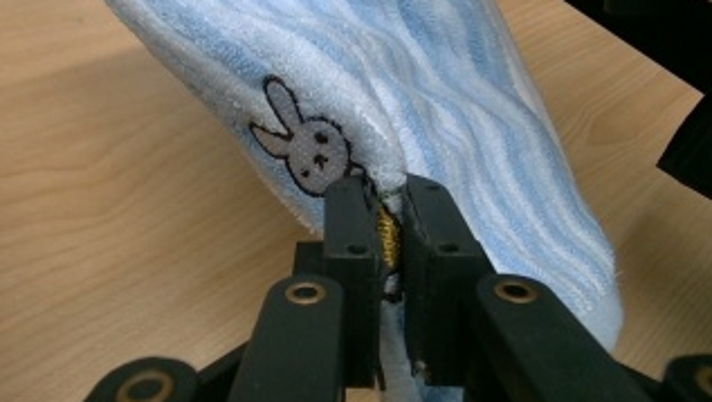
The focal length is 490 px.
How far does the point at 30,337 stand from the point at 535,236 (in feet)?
0.564

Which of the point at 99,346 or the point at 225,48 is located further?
the point at 99,346

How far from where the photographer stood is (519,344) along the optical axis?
2.44 inches

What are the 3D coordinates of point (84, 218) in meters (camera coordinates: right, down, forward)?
(-0.107, 0.007, 0.187)

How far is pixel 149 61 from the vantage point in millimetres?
244

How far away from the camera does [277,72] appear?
0.344 feet

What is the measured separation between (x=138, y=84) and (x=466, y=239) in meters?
0.206

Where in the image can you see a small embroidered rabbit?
[306, 147]

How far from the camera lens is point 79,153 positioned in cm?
20.3

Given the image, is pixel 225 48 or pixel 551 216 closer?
pixel 225 48

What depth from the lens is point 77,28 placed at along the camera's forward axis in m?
0.247

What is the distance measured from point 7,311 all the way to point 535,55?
0.316m

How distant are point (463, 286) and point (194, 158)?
16.5 cm

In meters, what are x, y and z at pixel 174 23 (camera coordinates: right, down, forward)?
(-0.040, -0.039, 0.105)

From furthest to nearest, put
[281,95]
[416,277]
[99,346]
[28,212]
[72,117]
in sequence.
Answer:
[72,117] → [28,212] → [99,346] → [281,95] → [416,277]

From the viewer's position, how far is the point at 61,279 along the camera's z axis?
171 millimetres

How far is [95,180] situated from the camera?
0.197 m

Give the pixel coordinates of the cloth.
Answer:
[396,64]

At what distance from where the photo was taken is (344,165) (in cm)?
11.2
